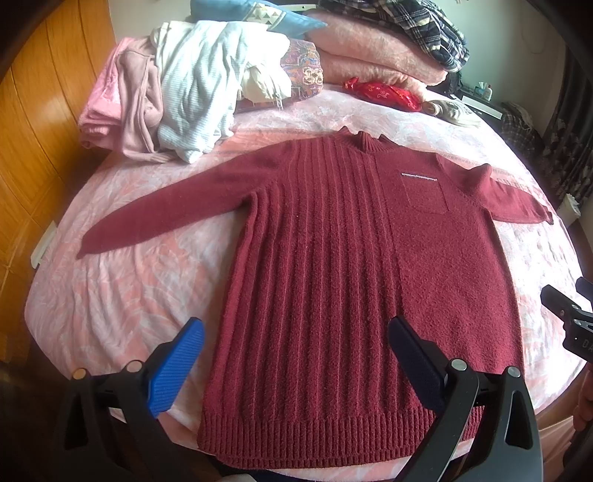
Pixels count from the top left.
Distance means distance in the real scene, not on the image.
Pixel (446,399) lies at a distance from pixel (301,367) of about 20.8 centimetres.
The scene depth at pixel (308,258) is 31.0 centimetres.
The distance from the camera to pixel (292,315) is 27.1 centimetres.
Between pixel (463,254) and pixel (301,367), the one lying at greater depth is pixel (463,254).
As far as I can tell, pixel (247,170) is 41.6 centimetres from the camera.
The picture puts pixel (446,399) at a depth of 5.2 centimetres.
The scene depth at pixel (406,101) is 60.9 centimetres.
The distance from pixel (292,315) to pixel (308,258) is 8.2 centimetres.
